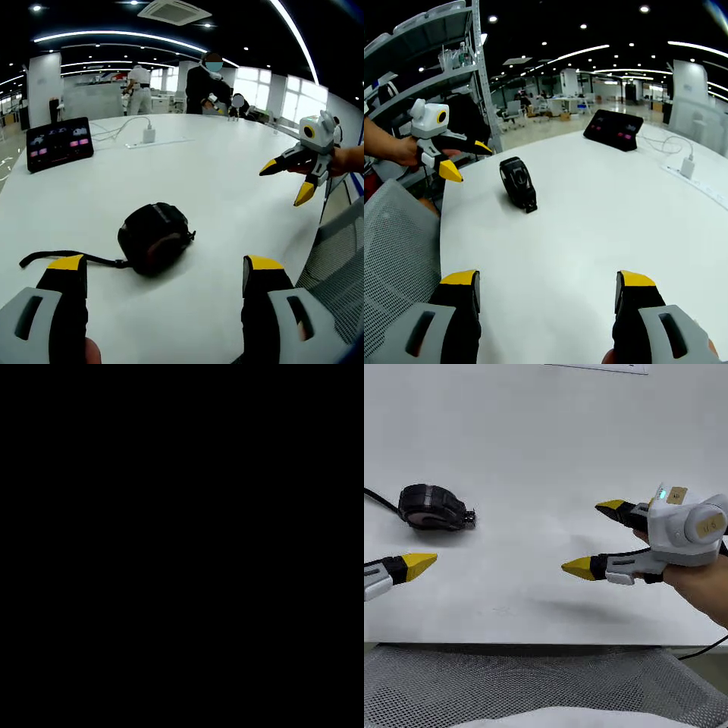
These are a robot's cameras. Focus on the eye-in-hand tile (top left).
Q1. Find the distance between pixel <162, 124> and the dark flat tablet at <59, 143>.
A) 59.4 centimeters B) 91.9 centimeters
A1. A) 59.4 centimeters

Q2. Measure the straight-line distance from pixel <242, 119> to pixel <298, 180>.
A) 140.5 centimeters B) 215.2 centimeters
A2. A) 140.5 centimeters

Q3. What's the camera depth reading for the dark flat tablet at <59, 143>?
A) 37.8 centimeters B) 77.8 centimeters C) 159.9 centimeters
A3. A) 37.8 centimeters

Q4. Which one is more distant from the lens: pixel <220, 226> or pixel <128, 85>?
A) pixel <220, 226> B) pixel <128, 85>
A4. B) pixel <128, 85>

Q5. what's the gap in depth from pixel <175, 262> to pixel <70, 76>
A) 860.6 centimeters B) 1841.1 centimeters C) 402.3 centimeters D) 3938.8 centimeters
A5. C) 402.3 centimeters

